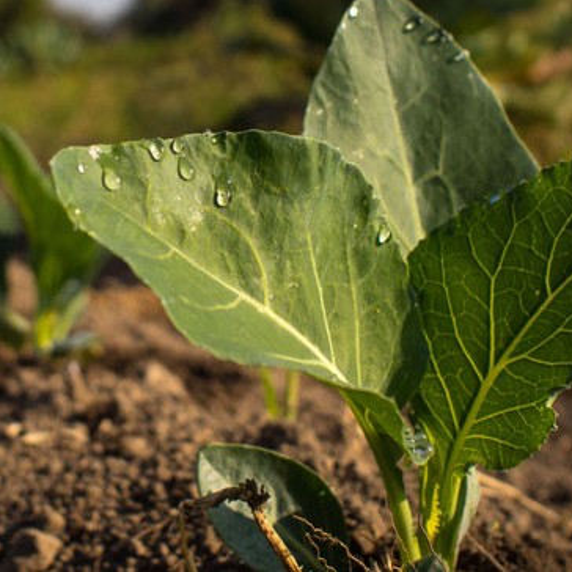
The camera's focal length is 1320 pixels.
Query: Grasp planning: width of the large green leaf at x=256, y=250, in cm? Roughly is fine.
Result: Around 6 cm.
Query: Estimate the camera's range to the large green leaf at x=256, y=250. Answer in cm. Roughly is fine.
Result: Around 33 cm.
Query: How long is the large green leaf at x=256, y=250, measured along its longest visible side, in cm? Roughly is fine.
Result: Around 10 cm.
